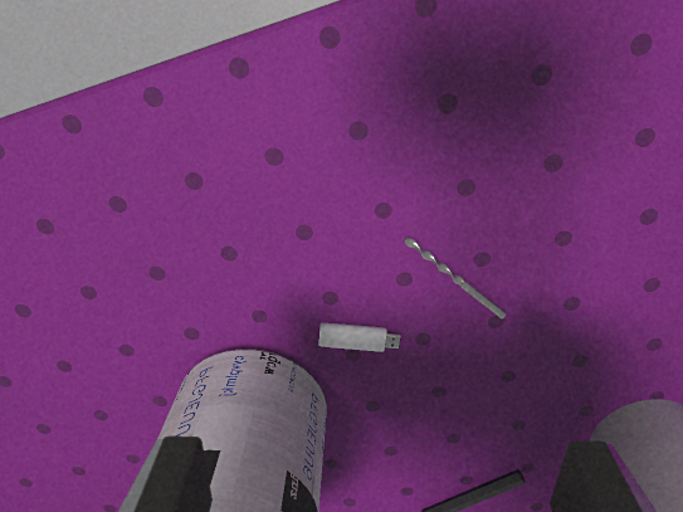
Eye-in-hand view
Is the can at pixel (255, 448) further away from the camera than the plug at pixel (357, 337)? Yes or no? No
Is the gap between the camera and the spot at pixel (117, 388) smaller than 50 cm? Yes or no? Yes
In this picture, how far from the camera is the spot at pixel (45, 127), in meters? 0.199 m
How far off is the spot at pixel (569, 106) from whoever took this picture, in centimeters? 18.7 cm
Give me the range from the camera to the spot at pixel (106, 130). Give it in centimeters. 19.8 cm
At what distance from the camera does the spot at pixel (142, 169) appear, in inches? 8.1 in
